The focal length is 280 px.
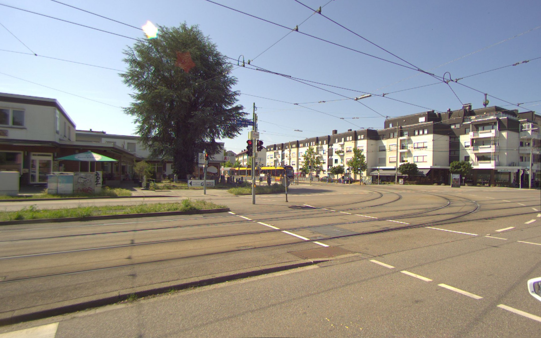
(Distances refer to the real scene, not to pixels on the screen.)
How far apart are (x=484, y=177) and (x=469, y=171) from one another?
9.48 feet

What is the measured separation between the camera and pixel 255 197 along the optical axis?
17.2 meters

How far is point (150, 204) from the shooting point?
34.6ft

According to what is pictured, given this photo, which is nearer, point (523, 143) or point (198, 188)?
point (198, 188)

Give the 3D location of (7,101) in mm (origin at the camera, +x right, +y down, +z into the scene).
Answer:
(-19915, -5025, 20825)

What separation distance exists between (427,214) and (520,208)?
22.4 feet

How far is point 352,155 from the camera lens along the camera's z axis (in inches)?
2329

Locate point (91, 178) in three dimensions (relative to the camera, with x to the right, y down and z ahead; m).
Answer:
(-12.06, 0.46, 18.53)

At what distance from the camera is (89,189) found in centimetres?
1845

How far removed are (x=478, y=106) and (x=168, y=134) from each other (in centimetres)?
6114

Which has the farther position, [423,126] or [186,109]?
[423,126]

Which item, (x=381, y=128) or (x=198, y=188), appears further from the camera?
(x=381, y=128)

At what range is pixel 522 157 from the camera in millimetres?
52841

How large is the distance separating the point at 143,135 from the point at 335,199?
80.3 feet

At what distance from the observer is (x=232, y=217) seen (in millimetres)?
9393

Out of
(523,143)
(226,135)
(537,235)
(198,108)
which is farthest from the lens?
(523,143)

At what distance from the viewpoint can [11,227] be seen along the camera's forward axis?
7.21m

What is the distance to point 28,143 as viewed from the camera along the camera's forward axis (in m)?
23.0

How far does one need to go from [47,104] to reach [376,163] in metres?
63.6

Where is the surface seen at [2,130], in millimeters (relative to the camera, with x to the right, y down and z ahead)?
(-20072, -2903, 20660)

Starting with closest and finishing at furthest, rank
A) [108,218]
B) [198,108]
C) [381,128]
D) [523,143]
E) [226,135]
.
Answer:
[108,218] → [198,108] → [226,135] → [523,143] → [381,128]

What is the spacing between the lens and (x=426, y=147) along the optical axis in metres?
57.5

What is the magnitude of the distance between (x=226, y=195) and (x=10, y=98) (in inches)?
709
